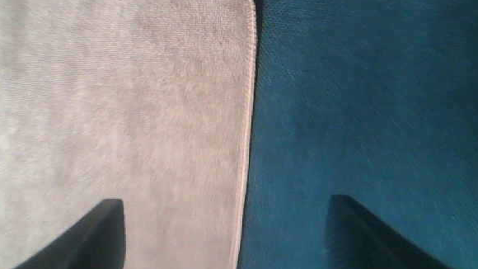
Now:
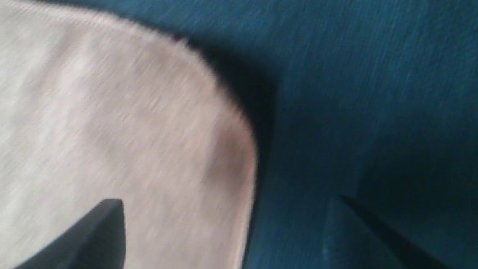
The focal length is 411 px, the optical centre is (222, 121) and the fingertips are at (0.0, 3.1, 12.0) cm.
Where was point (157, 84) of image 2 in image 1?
out of view
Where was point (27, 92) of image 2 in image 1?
[83, 6]
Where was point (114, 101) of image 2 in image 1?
out of view
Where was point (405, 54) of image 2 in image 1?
out of view
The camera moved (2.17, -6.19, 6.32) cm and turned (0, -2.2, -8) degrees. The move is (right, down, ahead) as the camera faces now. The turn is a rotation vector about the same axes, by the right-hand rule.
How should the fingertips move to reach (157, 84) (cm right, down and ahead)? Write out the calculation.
In image 1: out of view, so can't triangulate
Estimated depth ≈ 15.0 cm
Right of the camera = (x − centre x) × depth / focal length = (157 − 222) × 15.0 / 411 = -2.4 cm
Down from the camera = (y − centre y) × depth / focal length = (84 − 121) × 15.0 / 411 = -1.4 cm
From the fingertips = (right, down, depth) − fingertips = (-2.4, -1.4, 15.0) − (0.0, 3.1, 12.0) = (-2.4, -4.5, 3.0) cm
Is that point where the fingertips would close? no
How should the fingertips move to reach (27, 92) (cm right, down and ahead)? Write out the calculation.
In image 1: (83, 6)
Lens distortion: small
Without the rotation = (83, 6) rotated by (0, 2.2, 8) degrees = (117, -10)
Disparity in y = -10 − 92 = -102 px
Pixels from centre = -10 − 121 = -131 px
Depth = (focal length × move down − pixels from centre × move ahead) / disparity = (411 × (-6.19) − (-131) × 6.32) / (-102) = (-2544.09 − (-827.92)) / (-102) = -1716.17 / (-102) = 16.8 cm
Right of the camera = (x − centre x) × depth / focal length = (27 − 222) × 16.8 / 411 = -8.0 cm
Down from the camera = (y − centre y) × depth / focal length = (92 − 121) × 16.8 / 411 = -1.2 cm
From the fingertips = (right, down, depth) − fingertips = (-8.0, -1.2, 16.8) − (0.0, 3.1, 12.0) = (-8.0, -4.3, 4.8) cm
Is that point where the fingertips would close? no
